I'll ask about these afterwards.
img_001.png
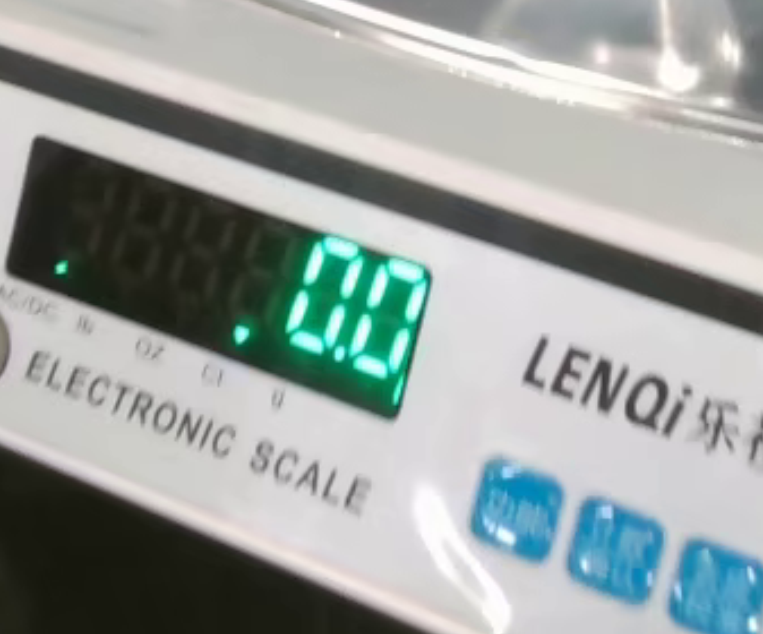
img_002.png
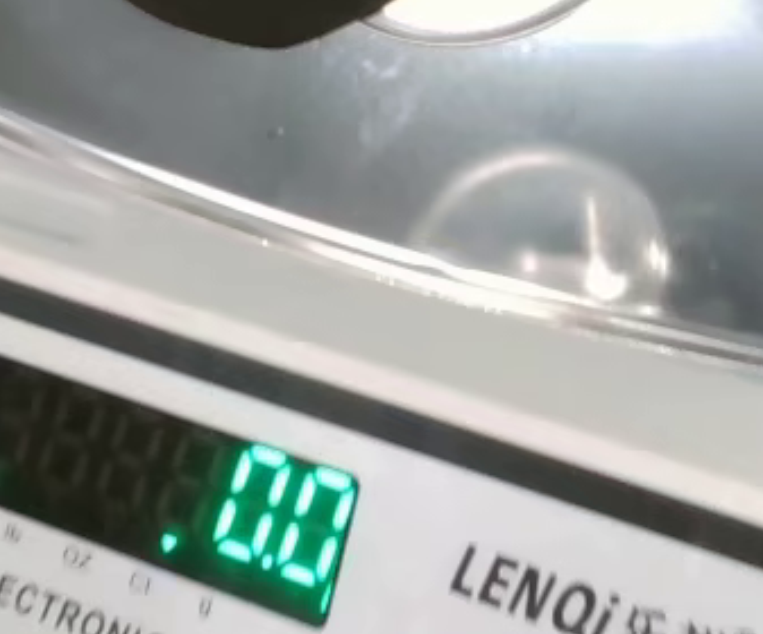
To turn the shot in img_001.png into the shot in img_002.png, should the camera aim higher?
yes
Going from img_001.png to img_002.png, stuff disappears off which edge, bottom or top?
bottom
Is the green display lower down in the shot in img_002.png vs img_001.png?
yes
